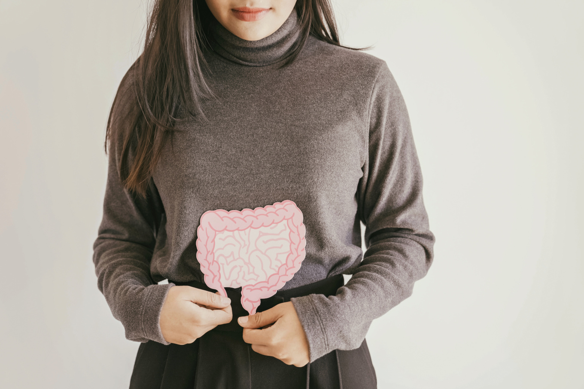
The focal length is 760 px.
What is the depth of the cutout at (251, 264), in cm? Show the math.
Edges: (250, 208), (250, 314)
True size ≈ 14.4 cm
Apparent size = 314 − 208 = 106 px
Depth = focal length × true size ÷ apparent size = 760 × 14.4 ÷ 106 = 103.2 cm
